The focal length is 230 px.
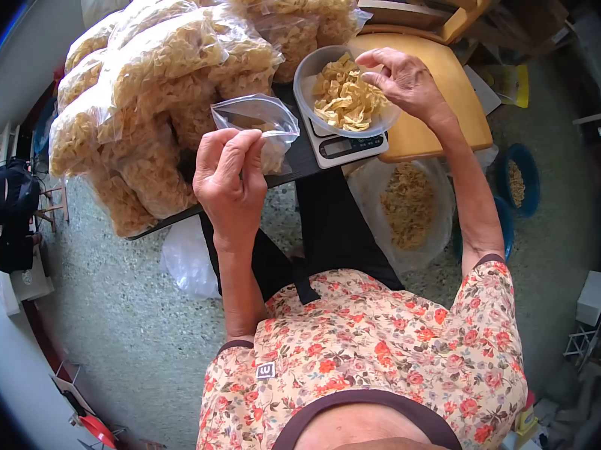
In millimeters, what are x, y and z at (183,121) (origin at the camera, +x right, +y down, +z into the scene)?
(-186, -160, 301)

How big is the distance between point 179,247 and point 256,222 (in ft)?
2.23

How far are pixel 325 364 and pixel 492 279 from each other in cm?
22.7

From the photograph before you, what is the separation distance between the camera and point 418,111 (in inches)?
8.80

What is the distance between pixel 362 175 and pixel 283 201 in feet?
1.12

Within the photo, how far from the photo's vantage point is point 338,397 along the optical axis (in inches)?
5.70

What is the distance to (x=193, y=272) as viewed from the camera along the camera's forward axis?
796 millimetres

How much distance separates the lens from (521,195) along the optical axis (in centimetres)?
98.5

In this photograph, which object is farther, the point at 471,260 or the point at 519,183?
the point at 519,183

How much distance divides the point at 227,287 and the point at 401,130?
0.49 meters

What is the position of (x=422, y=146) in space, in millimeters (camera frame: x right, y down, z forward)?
(284, -183, 464)

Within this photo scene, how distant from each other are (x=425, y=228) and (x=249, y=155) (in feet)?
2.99

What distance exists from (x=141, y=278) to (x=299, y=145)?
103.8cm

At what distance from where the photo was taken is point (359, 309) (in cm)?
29.3

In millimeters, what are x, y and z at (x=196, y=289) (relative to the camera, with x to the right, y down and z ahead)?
(-405, 252, 808)

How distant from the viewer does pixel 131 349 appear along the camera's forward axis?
0.97 metres

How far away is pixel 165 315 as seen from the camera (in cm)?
94.0

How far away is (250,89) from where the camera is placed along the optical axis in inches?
11.19

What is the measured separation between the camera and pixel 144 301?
0.94 metres
